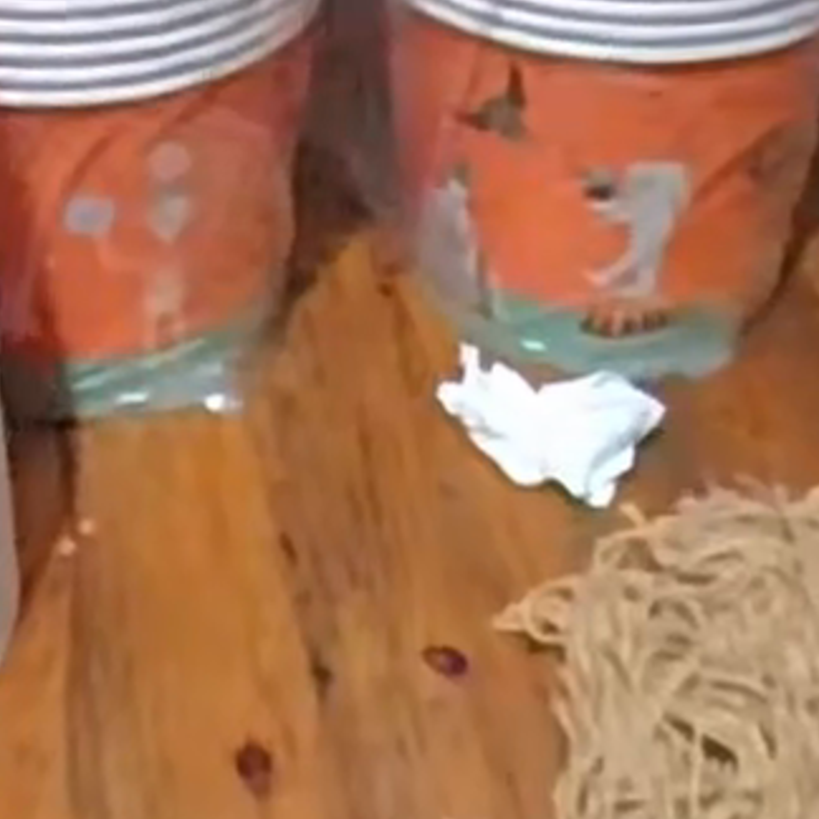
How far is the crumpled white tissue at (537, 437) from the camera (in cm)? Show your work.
Edge pixels: (436, 389), (637, 451)
True size ≈ 7.0 cm
Size in the image = √((637 - 436)² + (451 - 389)²) = 210 px
Focal length ≈ 1910 px
Distance = focal length × true size / size in the image = 1910 × 7.0 / 210 = 63.7 cm
